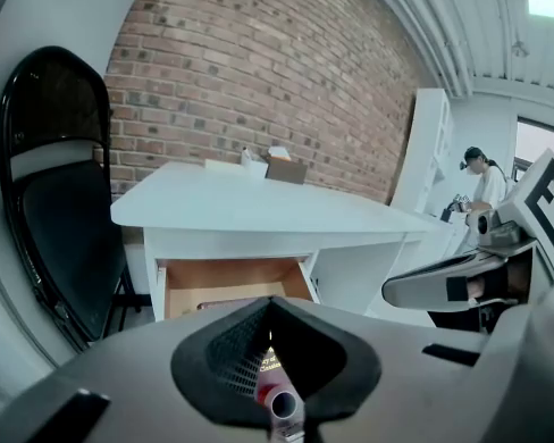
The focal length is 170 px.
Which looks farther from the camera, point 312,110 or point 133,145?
point 312,110

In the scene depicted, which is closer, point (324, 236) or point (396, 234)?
point (324, 236)

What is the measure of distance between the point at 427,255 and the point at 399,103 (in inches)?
50.25

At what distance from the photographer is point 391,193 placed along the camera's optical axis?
5.054 feet

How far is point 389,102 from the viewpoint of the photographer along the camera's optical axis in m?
1.067

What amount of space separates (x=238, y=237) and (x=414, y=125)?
187.5 cm

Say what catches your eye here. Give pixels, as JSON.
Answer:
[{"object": "person", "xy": [481, 174]}, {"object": "black folding chair", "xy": [61, 215]}]

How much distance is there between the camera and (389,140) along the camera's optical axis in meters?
1.228

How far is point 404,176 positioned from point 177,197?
5.827ft

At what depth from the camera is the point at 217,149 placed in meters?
0.679

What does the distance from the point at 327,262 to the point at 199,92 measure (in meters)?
1.077

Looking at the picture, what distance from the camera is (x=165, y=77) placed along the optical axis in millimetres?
456

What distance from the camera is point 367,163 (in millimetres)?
1186

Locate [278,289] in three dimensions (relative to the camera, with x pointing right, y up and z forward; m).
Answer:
(0.005, -0.173, 0.424)

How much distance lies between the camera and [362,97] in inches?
36.32

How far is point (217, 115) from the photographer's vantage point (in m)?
0.618

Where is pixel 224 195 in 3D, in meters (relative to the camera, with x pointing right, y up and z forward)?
(-0.094, 0.045, 0.293)

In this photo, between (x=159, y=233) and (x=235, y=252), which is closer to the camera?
(x=159, y=233)
